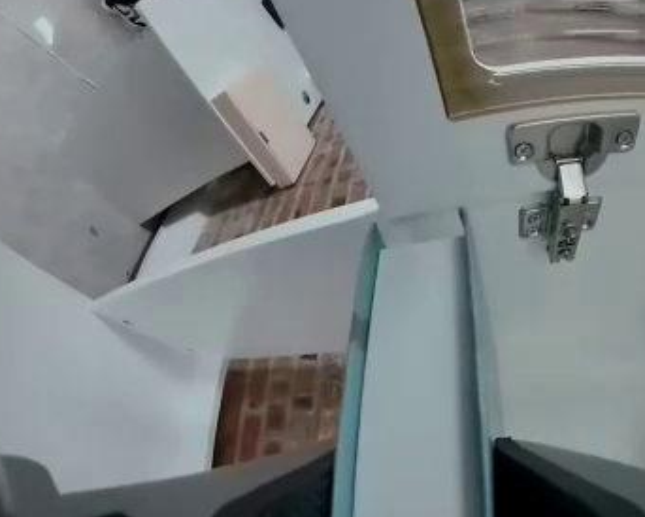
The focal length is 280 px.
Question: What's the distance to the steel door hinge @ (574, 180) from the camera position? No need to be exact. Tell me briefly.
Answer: Roughly 10 cm from the viewpoint.

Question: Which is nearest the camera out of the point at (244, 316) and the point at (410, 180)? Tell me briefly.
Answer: The point at (410, 180) is nearer the lens.

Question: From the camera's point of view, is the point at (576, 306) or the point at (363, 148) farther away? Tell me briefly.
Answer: It's the point at (576, 306).

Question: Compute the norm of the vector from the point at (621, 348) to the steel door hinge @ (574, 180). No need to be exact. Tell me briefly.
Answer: About 26 cm.

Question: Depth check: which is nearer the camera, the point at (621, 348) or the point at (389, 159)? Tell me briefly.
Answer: Going with the point at (389, 159).

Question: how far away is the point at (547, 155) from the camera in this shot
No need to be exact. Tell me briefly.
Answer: The depth is 10 cm.

